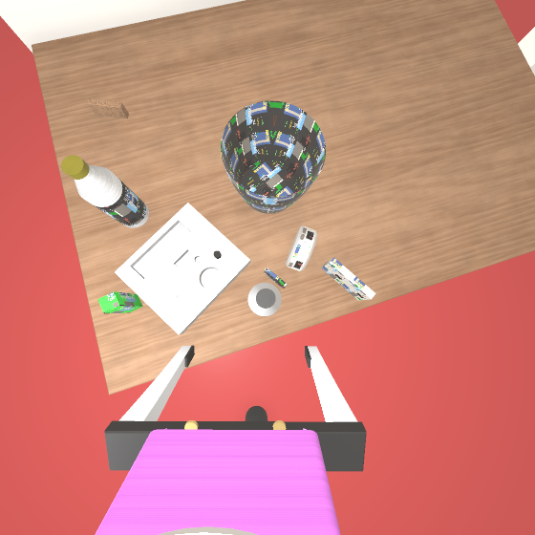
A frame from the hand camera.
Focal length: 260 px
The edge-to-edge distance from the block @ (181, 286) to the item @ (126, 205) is 4.5 centimeters.
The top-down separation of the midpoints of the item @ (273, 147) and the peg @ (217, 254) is 19.1 centimeters.
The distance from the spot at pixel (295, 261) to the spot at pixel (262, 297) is 11.8 centimeters.
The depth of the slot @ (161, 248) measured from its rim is 1.2 centimeters.
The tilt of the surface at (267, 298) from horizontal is 0 deg.
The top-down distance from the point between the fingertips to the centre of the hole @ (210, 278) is 12.0 centimeters.
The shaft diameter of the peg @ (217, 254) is 1.4 centimeters.
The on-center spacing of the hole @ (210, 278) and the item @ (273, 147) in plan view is 23.6 centimeters.
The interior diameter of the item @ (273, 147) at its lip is 17.3 centimeters.
